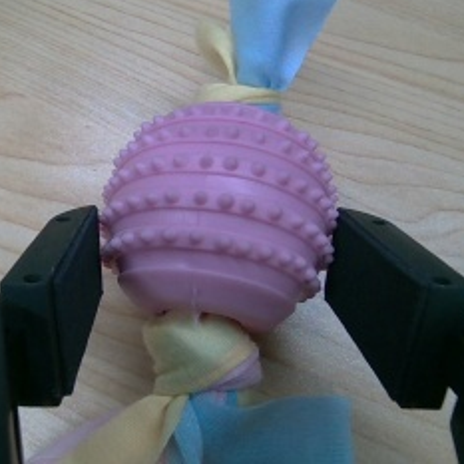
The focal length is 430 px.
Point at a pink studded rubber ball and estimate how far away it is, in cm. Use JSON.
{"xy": [218, 220], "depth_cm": 7.6}
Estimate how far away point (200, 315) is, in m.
0.081
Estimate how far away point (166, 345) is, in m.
0.082
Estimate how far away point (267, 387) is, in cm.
12.3
